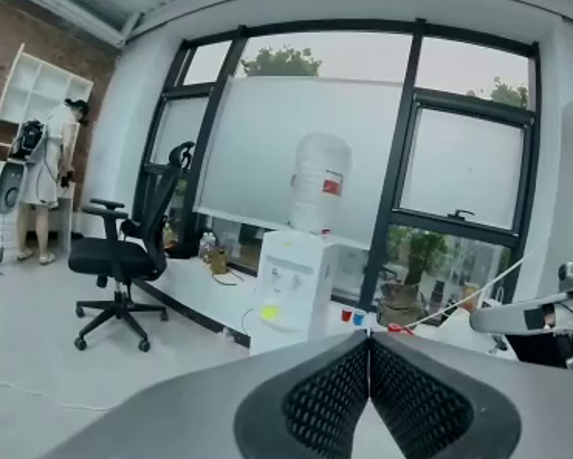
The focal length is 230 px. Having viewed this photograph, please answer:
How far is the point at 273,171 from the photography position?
72.96 inches

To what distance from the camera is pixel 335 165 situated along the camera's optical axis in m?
1.037

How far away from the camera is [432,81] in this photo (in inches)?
49.40

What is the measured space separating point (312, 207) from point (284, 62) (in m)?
1.591

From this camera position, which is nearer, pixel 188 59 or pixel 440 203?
pixel 440 203

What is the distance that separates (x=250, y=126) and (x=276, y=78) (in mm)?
472

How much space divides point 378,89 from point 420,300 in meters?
1.547

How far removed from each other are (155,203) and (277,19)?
1.922 m

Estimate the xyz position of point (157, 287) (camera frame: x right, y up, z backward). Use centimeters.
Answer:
(-112.5, -48.6, -201.5)

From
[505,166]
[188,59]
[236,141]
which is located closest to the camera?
[505,166]

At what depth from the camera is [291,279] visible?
3.557 feet

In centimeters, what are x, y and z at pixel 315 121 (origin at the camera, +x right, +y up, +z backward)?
(18.4, 81.3, -168.0)

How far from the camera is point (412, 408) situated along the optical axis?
0.228 ft

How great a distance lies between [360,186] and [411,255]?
0.583 m

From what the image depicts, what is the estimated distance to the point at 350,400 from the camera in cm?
8.8

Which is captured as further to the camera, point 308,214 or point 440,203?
point 440,203

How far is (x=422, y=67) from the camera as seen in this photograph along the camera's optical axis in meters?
1.288

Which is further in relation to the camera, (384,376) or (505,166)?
(505,166)

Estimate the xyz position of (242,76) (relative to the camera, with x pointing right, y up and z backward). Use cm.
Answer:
(-49.1, 141.9, -206.6)

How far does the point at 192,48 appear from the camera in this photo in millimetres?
2432

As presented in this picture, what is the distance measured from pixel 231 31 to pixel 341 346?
118.28 inches

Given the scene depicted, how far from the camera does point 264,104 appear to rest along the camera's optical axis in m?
1.908

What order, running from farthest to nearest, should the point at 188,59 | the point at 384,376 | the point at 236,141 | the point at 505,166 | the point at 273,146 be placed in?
the point at 188,59 > the point at 236,141 > the point at 273,146 > the point at 505,166 > the point at 384,376
